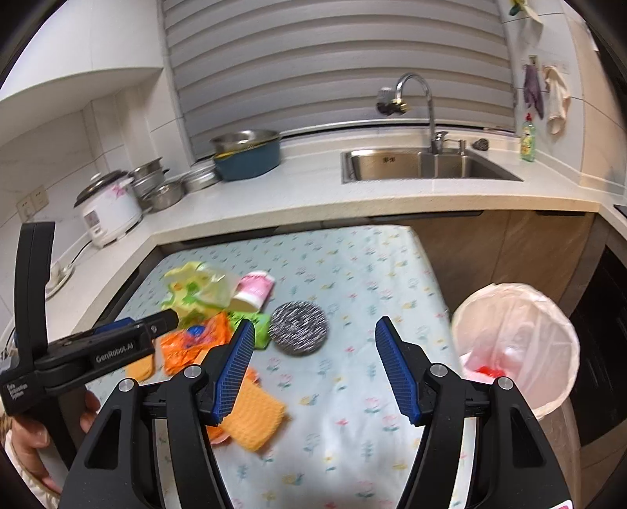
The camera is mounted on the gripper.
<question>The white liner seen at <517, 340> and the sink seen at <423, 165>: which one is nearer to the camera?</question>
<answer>the white liner</answer>
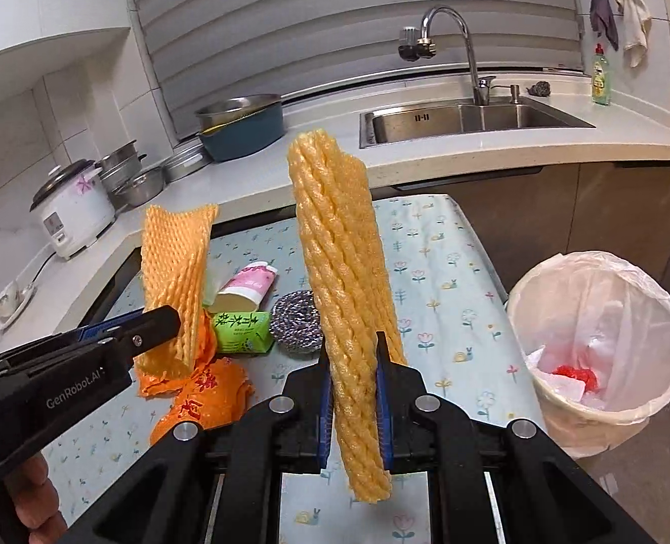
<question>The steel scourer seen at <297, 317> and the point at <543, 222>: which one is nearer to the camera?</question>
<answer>the steel scourer seen at <297, 317></answer>
